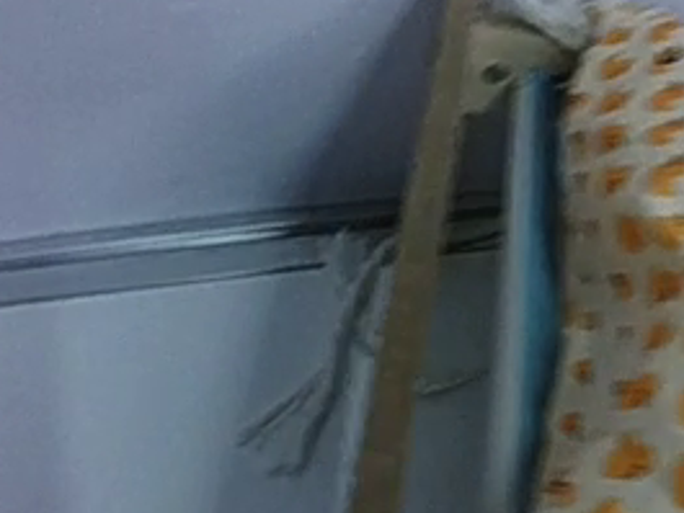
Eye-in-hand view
The point at (x=342, y=506) is at a depth of 345 mm.
From where the picture was taken, the point at (x=202, y=318) is about 402 mm away.
The depth of the point at (x=192, y=264) is 426 mm.
The point at (x=272, y=163) is at a depth of 439 mm.
Relative to the camera, the point at (x=481, y=362) sits at a depth of 392 mm.
